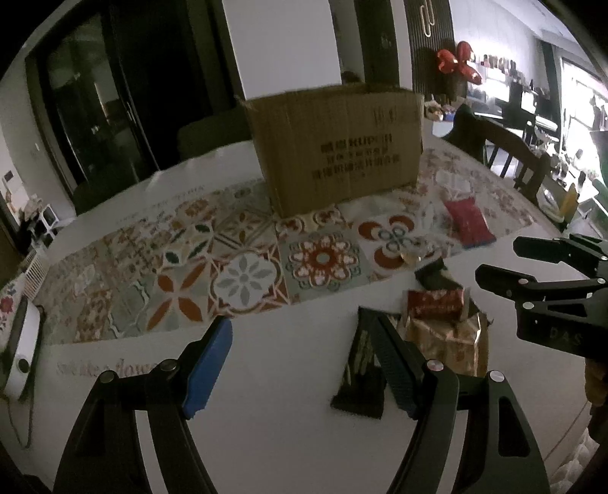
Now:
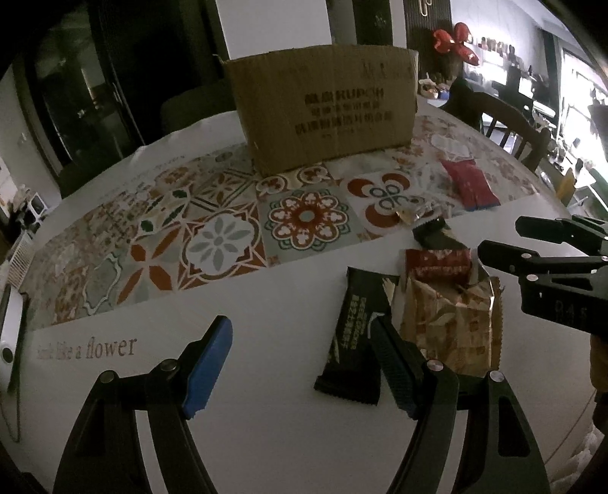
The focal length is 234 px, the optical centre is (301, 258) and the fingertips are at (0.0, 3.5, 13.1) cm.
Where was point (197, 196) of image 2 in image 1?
[220, 232]
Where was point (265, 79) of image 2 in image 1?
[284, 128]
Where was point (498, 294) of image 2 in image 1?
[486, 327]
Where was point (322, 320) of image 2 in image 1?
[336, 353]
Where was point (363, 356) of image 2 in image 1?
[370, 379]
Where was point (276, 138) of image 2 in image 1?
[295, 183]
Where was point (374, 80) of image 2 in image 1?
[383, 126]
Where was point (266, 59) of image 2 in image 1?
[285, 109]
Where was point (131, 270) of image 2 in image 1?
[160, 299]
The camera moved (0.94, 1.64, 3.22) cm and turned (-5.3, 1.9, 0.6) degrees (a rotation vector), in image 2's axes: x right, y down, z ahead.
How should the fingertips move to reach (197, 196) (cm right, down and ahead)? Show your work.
Match in image 1: (220, 232)
Lens distortion: too large to triangulate
Depth by eye ≈ 27.8 cm
Right of the camera ≈ -13.7 cm
Down from the camera ≈ -8.1 cm
Offset = (right, down, depth) - fingertips = (-13.7, -8.1, 27.8) - (0.0, 3.5, 13.1) = (-13.7, -11.6, 14.7) cm
Between the fingers? no
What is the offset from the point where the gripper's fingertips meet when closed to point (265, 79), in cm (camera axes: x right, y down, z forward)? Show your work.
Match in image 1: (284, 128)
Lens distortion: too large to triangulate
Depth by eye ≈ 17.8 cm
Right of the camera ≈ -3.5 cm
Down from the camera ≈ -17.4 cm
Offset = (right, down, depth) - fingertips = (-3.5, -17.4, 17.8) - (0.0, 3.5, 13.1) = (-3.5, -20.9, 4.7) cm
Between the fingers? no
